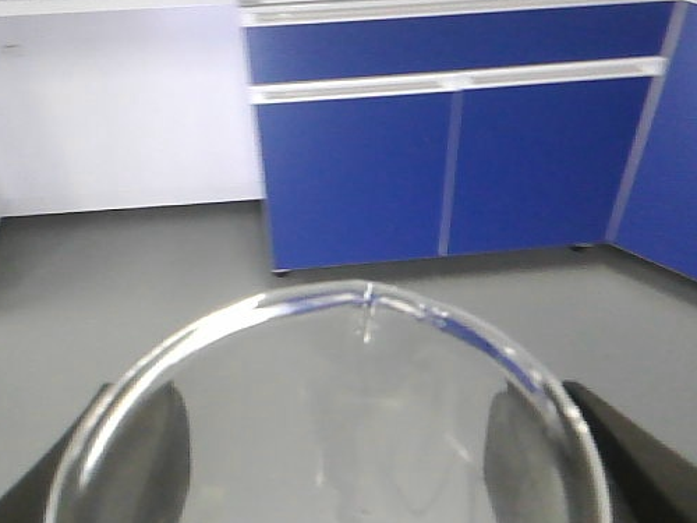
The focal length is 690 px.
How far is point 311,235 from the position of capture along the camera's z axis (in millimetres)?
1473

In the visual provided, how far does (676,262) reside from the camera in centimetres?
151.4

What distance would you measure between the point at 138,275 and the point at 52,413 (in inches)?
15.89

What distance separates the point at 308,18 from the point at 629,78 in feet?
2.040

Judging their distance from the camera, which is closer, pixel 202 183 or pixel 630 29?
pixel 630 29

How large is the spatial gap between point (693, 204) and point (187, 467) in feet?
4.902

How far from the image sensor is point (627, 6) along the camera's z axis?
1.212 metres

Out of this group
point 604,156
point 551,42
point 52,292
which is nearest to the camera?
point 551,42

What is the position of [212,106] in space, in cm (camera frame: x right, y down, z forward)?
(-32.1, -36.7, 162.3)

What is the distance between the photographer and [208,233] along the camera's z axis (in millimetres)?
1766

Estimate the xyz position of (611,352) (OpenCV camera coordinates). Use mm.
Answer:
(554, 191, 1467)

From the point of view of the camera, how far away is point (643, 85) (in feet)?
4.341

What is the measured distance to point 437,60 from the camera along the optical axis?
1.236 metres

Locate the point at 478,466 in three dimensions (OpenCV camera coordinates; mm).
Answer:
(22, 34, 117)

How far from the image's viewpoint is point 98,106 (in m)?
1.590

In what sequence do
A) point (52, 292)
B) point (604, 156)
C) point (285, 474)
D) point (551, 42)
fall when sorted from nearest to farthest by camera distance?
1. point (285, 474)
2. point (551, 42)
3. point (604, 156)
4. point (52, 292)

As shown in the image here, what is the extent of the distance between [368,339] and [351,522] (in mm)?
31

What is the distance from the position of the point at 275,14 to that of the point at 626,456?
1.149m

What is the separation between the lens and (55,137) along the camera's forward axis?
5.347 ft

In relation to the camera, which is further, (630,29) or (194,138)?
(194,138)

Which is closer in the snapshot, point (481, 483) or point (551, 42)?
point (481, 483)

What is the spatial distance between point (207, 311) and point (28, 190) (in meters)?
0.588

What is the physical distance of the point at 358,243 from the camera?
1.504 meters
